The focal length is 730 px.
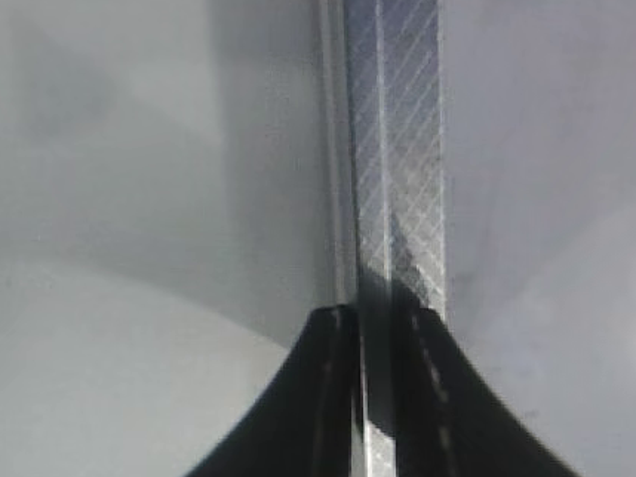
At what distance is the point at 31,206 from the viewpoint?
0.375 ft

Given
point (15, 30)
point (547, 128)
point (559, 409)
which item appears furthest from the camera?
point (559, 409)

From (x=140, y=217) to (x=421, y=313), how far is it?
0.154 feet

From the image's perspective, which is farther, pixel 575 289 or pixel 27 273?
pixel 575 289

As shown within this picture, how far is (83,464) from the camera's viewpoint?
0.134 m

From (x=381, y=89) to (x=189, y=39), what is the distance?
1.18 inches

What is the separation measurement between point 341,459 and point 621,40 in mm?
84

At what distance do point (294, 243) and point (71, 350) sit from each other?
1.57 inches

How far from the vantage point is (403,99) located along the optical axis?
110 mm

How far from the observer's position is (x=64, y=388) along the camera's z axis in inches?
5.01

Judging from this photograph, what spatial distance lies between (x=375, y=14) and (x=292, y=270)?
0.152ft

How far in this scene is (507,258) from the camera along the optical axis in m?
0.134

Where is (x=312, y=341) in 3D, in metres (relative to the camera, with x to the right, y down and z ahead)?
(-0.001, 0.014, 0.104)

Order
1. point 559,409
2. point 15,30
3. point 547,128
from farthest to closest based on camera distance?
point 559,409 → point 547,128 → point 15,30

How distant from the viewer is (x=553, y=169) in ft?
0.426

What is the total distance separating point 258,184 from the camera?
0.120 metres

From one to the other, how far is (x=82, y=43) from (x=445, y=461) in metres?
0.076

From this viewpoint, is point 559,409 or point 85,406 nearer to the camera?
point 85,406

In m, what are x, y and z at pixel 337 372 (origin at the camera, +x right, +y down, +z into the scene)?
(0.003, 0.017, 0.096)

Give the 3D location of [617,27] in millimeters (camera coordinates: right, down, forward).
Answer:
(52, -37, 122)

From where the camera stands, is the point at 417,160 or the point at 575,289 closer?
the point at 417,160

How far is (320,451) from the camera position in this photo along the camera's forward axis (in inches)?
3.14

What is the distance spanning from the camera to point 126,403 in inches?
5.14
